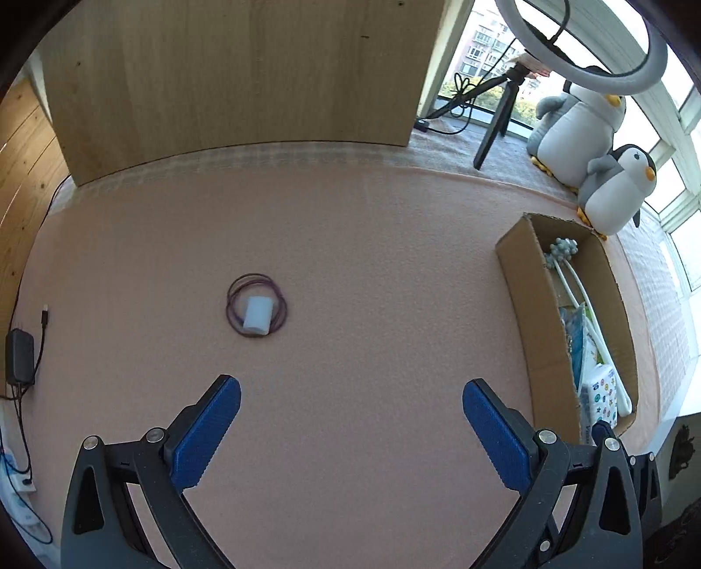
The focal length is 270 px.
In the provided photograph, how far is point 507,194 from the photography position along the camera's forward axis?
33.8 cm

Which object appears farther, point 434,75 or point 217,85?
point 434,75

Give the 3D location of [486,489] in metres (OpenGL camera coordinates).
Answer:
(0.128, -0.184, -0.184)

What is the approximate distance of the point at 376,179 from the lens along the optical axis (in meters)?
0.305

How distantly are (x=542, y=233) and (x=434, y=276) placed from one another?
0.144 metres

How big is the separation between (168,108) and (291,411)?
38.8 cm

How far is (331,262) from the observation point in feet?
0.831

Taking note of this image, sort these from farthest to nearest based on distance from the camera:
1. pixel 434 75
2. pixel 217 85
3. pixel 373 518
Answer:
1. pixel 434 75
2. pixel 217 85
3. pixel 373 518

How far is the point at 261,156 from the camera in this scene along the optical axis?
0.986ft

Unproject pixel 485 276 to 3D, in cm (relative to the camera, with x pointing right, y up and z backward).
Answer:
(14.7, 2.3, -27.1)

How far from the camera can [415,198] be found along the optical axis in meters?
0.301

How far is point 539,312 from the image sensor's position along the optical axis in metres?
0.206

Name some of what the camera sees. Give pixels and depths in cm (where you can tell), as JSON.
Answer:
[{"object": "white-armed massager", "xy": [563, 254], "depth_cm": 24.5}, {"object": "star-printed tissue pack", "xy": [603, 394]}, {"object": "wooden board", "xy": [237, 70]}, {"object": "blue packet", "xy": [576, 333], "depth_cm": 20.5}, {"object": "cardboard box", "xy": [539, 315], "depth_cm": 20.7}]

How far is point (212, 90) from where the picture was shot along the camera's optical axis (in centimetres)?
22.5

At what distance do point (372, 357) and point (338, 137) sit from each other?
0.943 feet

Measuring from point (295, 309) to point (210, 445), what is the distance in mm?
162

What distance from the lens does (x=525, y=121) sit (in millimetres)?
402

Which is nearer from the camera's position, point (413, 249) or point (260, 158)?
point (413, 249)
